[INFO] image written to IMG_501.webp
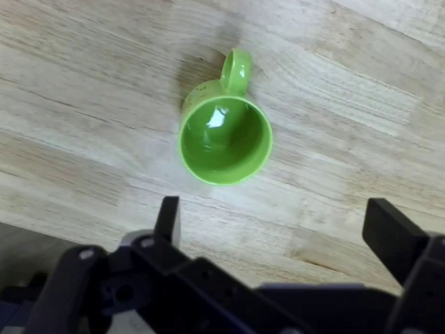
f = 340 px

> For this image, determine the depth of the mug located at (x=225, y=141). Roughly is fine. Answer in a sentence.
The scene depth at the mug located at (x=225, y=141) is 40cm.
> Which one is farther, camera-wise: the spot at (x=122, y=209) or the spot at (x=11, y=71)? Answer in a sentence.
Of the spot at (x=122, y=209) and the spot at (x=11, y=71), the camera is farther from the spot at (x=122, y=209).
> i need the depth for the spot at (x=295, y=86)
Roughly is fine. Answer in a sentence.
The camera is separated from the spot at (x=295, y=86) by 39cm.
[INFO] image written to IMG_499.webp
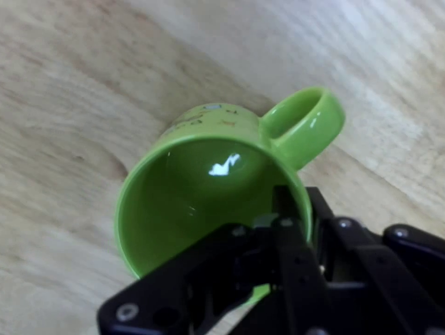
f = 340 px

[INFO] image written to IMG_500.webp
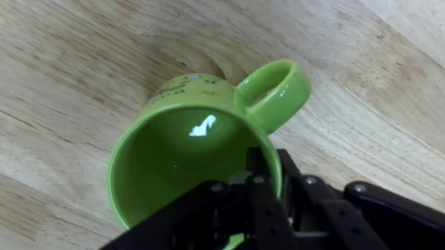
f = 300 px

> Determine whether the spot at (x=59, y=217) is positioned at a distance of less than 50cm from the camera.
yes
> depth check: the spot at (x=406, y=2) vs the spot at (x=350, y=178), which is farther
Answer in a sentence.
As for the spot at (x=406, y=2) and the spot at (x=350, y=178), the farther away is the spot at (x=350, y=178).
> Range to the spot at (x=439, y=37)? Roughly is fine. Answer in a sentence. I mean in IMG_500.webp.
From the lens, the spot at (x=439, y=37) is about 23cm away.
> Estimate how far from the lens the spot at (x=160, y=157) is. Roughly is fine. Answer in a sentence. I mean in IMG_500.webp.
The estimated depth of the spot at (x=160, y=157) from the camera is 23cm.
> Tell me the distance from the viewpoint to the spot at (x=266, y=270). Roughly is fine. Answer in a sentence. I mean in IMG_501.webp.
Relative to the camera, the spot at (x=266, y=270) sits at a depth of 49cm.
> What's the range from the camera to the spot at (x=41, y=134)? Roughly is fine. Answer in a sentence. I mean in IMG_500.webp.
The spot at (x=41, y=134) has a depth from the camera of 23cm.
